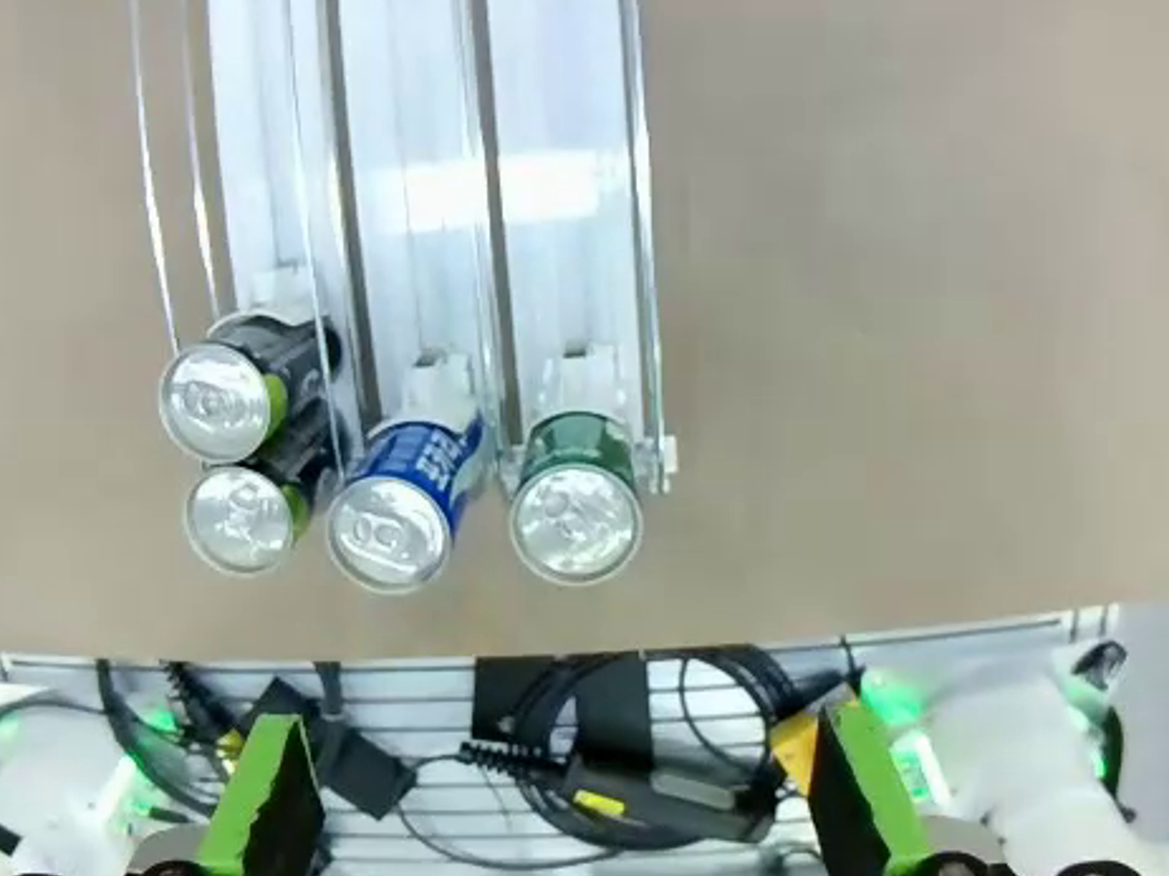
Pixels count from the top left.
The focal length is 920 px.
1. What's the depth of the green can at (574, 513) in this frame (cm)? A rough figure will do. Answer in a sentence.
I'd say 36 centimeters.
2. Any idea how wide the green can at (574, 513) is (cm)? A rough figure will do. Tell me briefly.
The green can at (574, 513): about 5 centimeters.
